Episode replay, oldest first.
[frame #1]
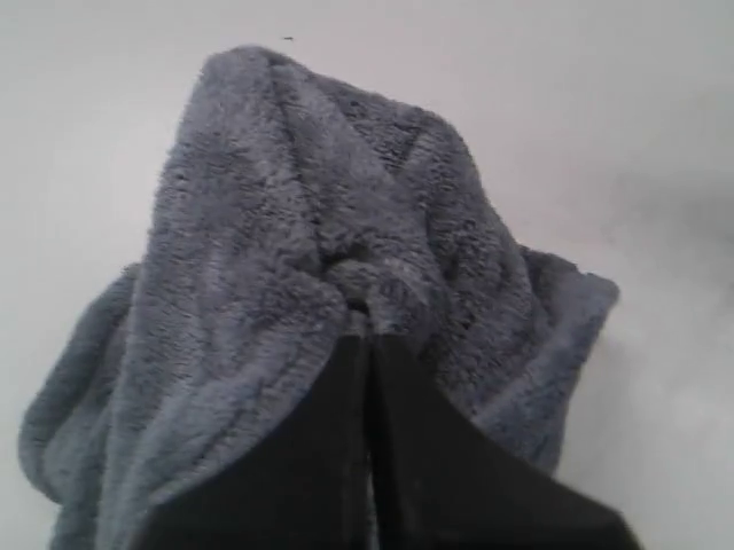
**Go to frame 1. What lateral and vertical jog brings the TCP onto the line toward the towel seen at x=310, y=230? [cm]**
2.0 to the left and 1.4 up

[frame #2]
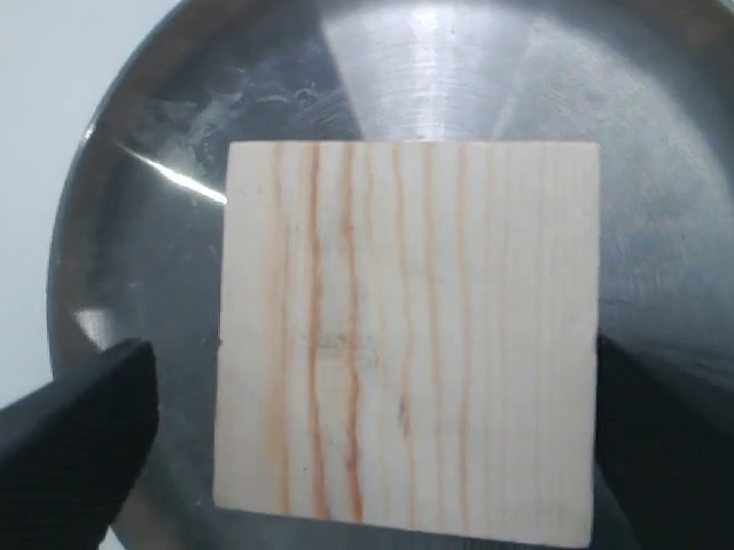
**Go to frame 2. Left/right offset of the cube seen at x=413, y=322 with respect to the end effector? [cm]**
0.8 to the right

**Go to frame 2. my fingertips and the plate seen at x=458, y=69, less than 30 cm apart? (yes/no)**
yes

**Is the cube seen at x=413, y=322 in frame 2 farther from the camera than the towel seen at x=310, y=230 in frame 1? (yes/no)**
no

